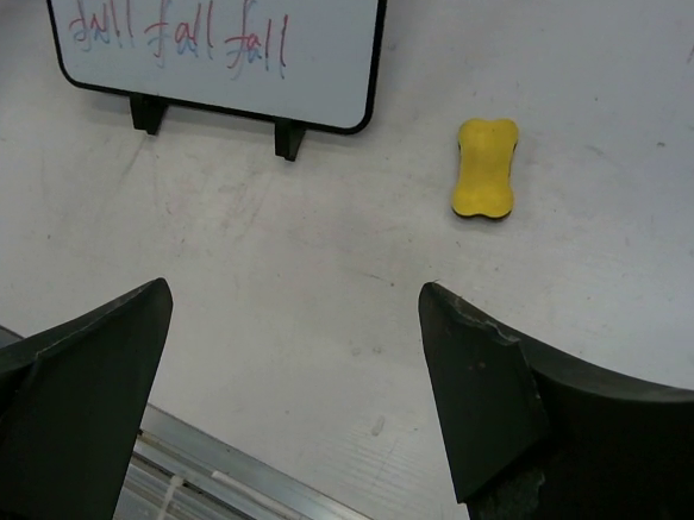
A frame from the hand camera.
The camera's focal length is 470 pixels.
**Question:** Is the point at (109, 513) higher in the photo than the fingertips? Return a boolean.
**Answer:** False.

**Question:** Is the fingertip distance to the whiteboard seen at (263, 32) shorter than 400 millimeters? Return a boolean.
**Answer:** true

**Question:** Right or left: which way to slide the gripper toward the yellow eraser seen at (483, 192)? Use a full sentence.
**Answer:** From the hand's current position, the yellow eraser seen at (483, 192) is to the right.

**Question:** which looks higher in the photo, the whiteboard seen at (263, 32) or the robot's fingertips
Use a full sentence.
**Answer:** The whiteboard seen at (263, 32) is higher in the photo.

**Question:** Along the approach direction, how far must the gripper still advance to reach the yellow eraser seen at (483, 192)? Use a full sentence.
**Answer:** In the gripper's forward direction, the gap from the tips to the yellow eraser seen at (483, 192) measures 14.6 centimeters.

